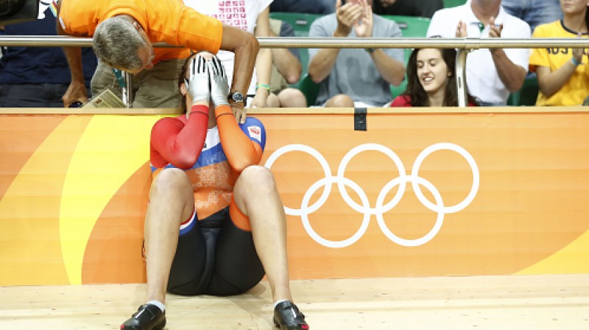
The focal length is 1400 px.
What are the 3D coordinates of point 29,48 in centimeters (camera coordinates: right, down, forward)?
(-182, -80, 957)

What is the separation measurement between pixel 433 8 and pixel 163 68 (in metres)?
4.38

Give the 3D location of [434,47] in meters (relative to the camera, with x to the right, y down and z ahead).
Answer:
(0.76, -0.63, 7.54)

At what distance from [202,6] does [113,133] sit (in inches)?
74.8

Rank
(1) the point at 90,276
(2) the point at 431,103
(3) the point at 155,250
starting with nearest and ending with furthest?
(3) the point at 155,250
(1) the point at 90,276
(2) the point at 431,103

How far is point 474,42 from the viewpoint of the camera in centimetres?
757

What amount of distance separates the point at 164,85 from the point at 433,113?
1516 mm

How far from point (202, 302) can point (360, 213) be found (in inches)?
49.3

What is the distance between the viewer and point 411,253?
24.5ft

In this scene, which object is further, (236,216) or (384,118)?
(384,118)

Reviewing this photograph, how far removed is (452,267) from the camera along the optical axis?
24.5ft

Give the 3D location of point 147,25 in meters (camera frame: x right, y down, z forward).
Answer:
(-0.71, -0.68, 6.79)

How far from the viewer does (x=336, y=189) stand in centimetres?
746

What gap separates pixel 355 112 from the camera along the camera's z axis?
7.54 m

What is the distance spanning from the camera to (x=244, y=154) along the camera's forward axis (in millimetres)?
6355

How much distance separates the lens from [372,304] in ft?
21.1

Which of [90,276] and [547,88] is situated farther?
[547,88]

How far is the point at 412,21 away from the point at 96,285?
525 cm

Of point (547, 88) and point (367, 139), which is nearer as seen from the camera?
point (367, 139)

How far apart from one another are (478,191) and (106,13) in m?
2.25

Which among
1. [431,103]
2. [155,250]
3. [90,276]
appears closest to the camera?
[155,250]

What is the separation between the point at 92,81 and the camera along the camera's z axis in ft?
27.3

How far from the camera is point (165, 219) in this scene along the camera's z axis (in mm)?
6004
